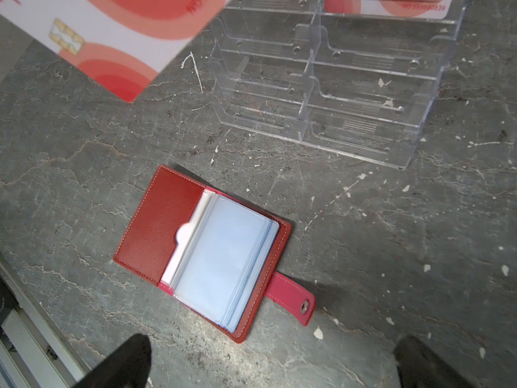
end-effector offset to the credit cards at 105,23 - 2.2 inches to the left / 3.9 inches up / 1.7 inches forward.
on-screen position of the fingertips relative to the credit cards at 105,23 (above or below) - Below.
